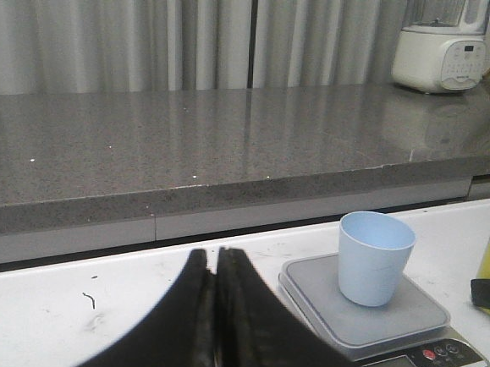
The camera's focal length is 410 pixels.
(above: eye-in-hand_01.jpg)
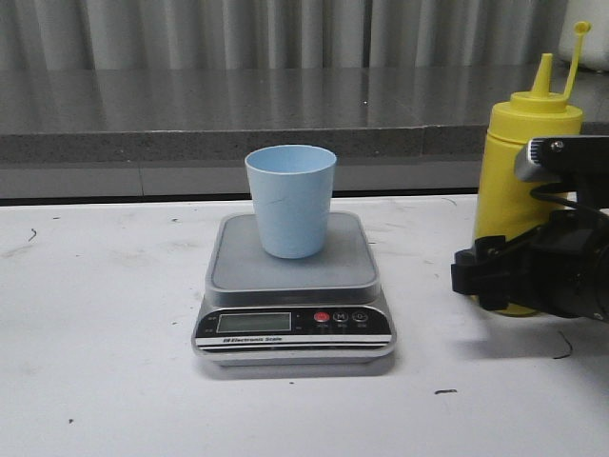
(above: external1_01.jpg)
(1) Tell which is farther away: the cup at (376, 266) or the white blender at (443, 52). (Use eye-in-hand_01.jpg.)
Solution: the white blender
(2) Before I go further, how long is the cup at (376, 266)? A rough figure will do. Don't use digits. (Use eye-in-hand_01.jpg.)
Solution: one hundred two millimetres
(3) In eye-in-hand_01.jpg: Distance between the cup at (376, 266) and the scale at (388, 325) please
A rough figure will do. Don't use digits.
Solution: sixty-six millimetres
